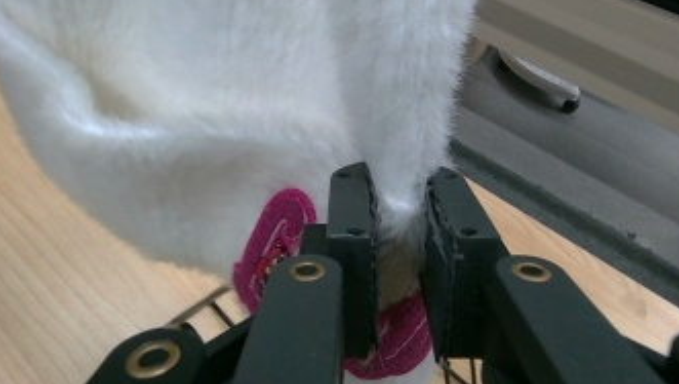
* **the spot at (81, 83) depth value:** 15.8 cm
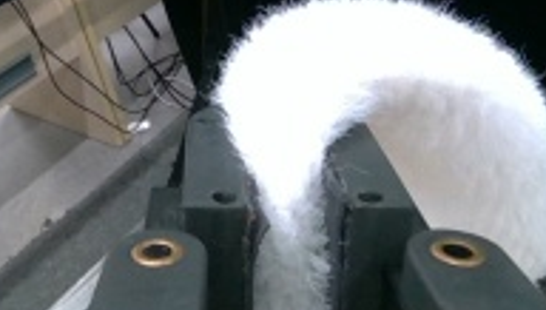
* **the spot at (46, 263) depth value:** 143.5 cm
